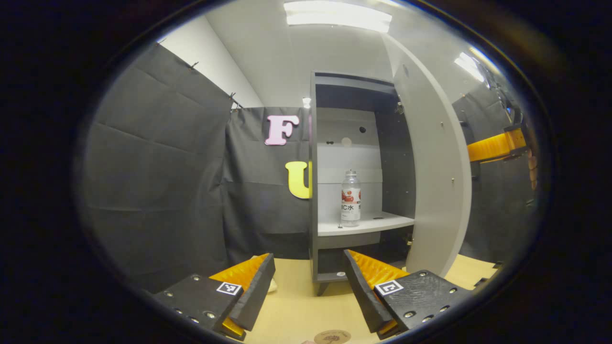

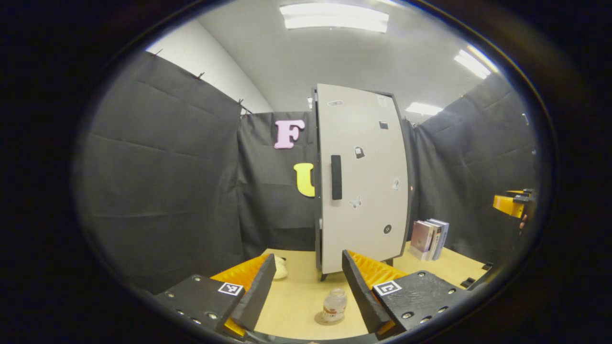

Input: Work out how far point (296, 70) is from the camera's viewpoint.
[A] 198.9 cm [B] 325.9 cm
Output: A
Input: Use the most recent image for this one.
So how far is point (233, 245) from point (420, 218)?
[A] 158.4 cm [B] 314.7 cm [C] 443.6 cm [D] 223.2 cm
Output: A
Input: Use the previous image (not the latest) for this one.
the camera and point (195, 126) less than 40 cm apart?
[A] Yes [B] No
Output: B
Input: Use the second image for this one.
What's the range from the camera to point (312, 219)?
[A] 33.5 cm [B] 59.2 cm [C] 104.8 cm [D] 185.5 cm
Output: C
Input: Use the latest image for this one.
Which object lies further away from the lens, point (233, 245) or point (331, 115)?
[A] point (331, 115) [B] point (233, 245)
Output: B
